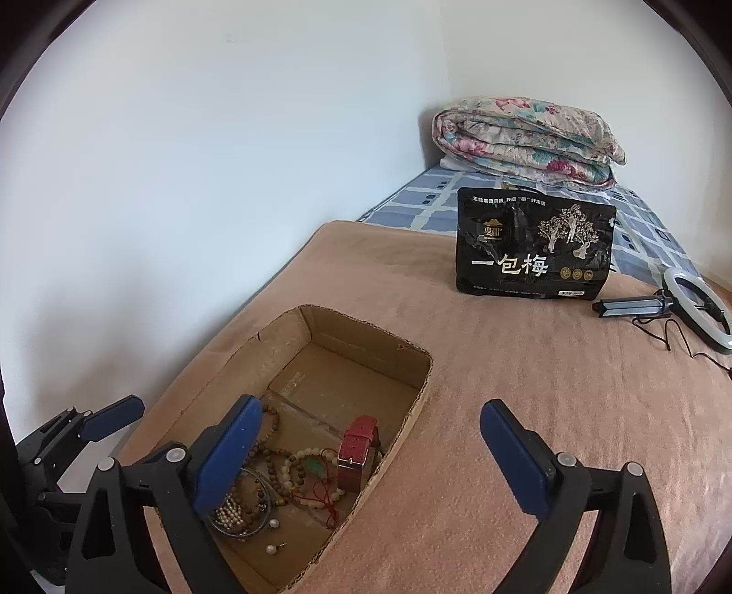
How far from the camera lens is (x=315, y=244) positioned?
0.523 meters

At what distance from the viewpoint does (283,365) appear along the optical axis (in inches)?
12.32

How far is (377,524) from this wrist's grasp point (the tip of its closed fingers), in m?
0.146

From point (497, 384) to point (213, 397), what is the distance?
0.957 feet

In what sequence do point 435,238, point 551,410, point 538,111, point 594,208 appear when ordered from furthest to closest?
point 538,111
point 435,238
point 594,208
point 551,410

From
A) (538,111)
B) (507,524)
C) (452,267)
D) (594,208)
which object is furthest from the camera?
(538,111)

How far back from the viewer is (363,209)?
693mm

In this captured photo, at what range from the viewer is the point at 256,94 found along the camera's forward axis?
12.72 inches

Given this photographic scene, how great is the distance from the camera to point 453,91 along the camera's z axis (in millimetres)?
1036

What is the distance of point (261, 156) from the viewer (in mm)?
386

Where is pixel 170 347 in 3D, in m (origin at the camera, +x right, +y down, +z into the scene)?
(-0.283, 0.042, 0.332)

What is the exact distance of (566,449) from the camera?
0.197m

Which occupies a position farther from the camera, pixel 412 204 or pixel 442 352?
pixel 412 204

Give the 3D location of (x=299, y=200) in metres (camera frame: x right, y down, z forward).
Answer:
(-0.130, -0.222, 0.492)

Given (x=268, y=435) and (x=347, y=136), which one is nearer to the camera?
(x=268, y=435)

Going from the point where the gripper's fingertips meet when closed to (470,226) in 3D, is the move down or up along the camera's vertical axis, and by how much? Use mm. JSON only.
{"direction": "up", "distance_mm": 152}

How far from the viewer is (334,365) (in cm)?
30.9

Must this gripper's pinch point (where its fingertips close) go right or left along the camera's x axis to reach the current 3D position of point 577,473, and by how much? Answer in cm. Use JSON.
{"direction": "right", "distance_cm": 6.0}

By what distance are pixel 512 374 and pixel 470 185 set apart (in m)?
0.723

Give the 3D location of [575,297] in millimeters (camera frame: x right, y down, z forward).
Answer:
(316, -30, 344)

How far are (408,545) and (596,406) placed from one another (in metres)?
0.237

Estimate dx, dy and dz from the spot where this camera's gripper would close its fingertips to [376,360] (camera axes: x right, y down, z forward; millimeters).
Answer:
(8, 8, 159)

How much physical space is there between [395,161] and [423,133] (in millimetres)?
287

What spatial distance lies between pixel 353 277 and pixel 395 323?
126mm

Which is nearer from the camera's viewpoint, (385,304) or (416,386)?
(416,386)

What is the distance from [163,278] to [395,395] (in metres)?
0.331

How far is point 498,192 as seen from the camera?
29.4 cm
